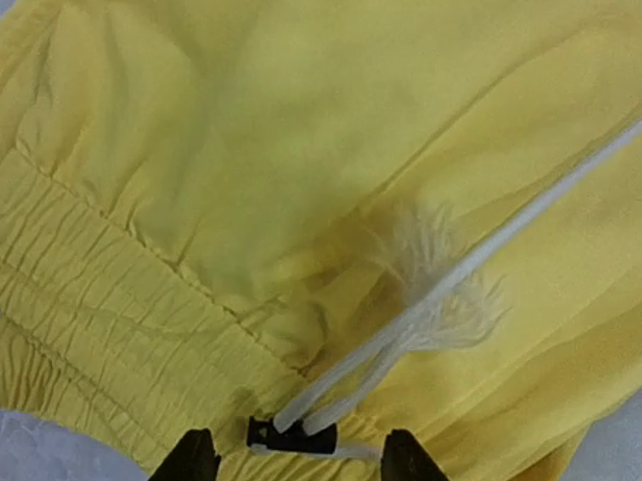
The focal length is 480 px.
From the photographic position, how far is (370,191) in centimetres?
12.6

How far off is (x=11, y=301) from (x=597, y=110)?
7.49 inches

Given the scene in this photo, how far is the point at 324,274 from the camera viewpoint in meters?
0.130

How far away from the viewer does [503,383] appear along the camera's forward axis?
0.130m

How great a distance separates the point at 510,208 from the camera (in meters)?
0.126

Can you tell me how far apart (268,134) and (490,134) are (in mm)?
61

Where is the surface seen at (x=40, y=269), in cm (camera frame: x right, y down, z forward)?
(-8.5, 1.0, 12.8)

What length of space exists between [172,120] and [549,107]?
0.362 feet

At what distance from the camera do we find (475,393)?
12.9 centimetres

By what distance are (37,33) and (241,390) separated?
14.8 centimetres

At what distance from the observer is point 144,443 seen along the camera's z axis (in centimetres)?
13.0

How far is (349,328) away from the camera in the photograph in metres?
0.128

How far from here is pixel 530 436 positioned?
0.126 meters

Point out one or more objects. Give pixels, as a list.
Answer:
- black cord lock (297,436)

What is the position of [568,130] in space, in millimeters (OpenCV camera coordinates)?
(73, -31, 126)
